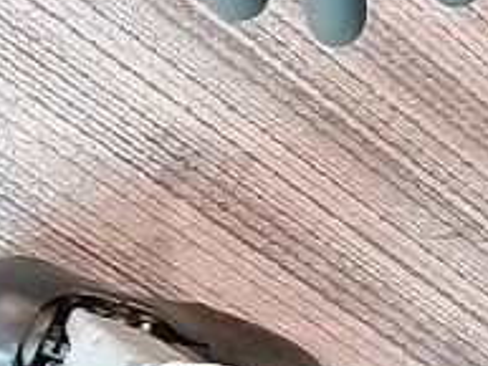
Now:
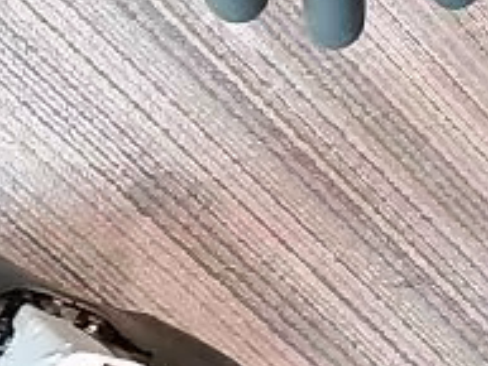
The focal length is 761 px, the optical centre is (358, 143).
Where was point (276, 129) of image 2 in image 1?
[301, 91]
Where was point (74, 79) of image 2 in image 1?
[83, 66]
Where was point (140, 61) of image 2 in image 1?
[149, 39]
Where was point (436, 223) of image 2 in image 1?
[478, 167]
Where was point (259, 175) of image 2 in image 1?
[289, 142]
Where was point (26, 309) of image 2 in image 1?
[78, 314]
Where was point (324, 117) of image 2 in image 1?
[348, 71]
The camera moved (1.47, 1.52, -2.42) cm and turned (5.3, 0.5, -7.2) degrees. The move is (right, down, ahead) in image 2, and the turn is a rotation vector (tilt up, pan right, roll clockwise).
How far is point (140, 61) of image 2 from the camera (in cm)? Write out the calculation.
In image 1: (149, 39)
Lens distortion: small
With the camera's turn undone = (149, 39) rotated by (-5.3, -0.5, 7.2) degrees = (154, 84)
Shift in y = 84 - 61 = 23 px
Pixels from centre = 84 - 143 = -59 px
Depth = (focal length * move down - pixels from centre * move ahead) / shift = (761 * 1.52 - (-59) * (-2.42)) / 23 = (1156.72 - 142.78) / 23 = 1013.94 / 23 = 44.1 cm
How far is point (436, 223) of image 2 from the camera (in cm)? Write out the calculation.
In image 1: (478, 167)
Lens distortion: small
With the camera's turn undone = (478, 167) rotated by (-5.3, -0.5, 7.2) degrees = (464, 252)
Shift in y = 252 - 223 = 29 px
Pixels from centre = 252 - 143 = 109 px
Depth = (focal length * move down - pixels from centre * move ahead) / shift = (761 * 1.52 - 109 * (-2.42)) / 29 = (1156.72 - (-263.78)) / 29 = 1420.5 / 29 = 49.0 cm
